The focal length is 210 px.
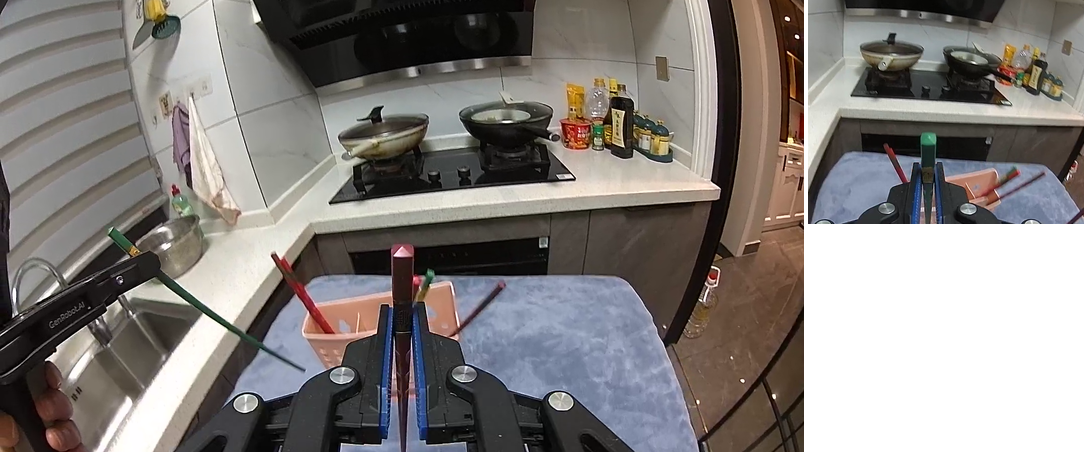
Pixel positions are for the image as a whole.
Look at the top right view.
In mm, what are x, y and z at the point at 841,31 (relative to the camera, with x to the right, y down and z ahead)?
(-622, -490, 1075)

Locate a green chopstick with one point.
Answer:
(928, 154)

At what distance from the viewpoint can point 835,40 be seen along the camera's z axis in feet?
3.211

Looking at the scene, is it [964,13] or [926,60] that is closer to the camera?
[964,13]

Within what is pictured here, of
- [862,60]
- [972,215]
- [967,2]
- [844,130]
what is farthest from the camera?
[862,60]

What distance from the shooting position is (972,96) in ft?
3.318

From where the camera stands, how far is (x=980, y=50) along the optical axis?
3.274ft

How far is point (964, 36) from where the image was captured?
4.220ft

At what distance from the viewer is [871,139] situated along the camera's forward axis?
84.0 centimetres

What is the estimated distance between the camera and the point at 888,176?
540 millimetres

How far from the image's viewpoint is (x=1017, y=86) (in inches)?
52.12

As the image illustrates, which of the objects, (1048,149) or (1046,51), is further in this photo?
(1046,51)

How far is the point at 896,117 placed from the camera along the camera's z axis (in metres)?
0.795

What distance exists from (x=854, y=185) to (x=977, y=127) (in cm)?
58.3

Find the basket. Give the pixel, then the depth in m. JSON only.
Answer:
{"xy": [978, 185], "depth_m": 0.415}

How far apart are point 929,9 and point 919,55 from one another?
0.333 m

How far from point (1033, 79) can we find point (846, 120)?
1.076 m

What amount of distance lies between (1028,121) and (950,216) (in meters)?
0.950

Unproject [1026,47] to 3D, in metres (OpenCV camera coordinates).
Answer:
(0.558, -0.444, 1.310)

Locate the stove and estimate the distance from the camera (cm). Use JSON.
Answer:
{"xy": [930, 89], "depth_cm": 102.5}
